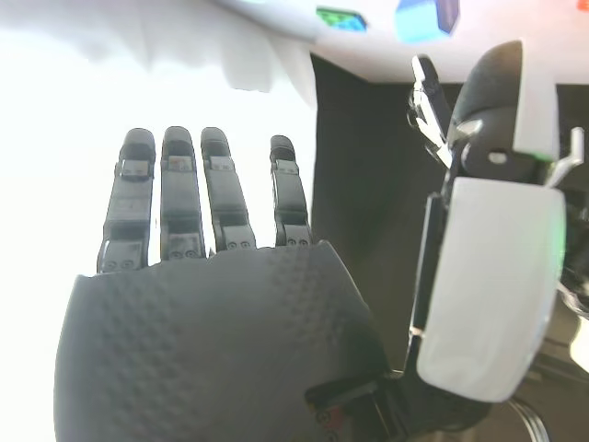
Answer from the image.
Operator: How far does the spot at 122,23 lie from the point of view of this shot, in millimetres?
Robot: The depth is 326 millimetres.
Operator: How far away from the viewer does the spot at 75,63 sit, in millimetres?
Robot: 302 millimetres from the camera.
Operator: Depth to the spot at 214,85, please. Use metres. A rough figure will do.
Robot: Maybe 0.43 metres.
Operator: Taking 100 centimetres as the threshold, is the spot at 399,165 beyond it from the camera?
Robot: no
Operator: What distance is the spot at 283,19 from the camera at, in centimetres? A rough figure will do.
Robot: 45 centimetres, roughly.
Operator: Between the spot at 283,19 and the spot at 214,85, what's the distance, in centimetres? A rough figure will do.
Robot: My estimate is 16 centimetres.
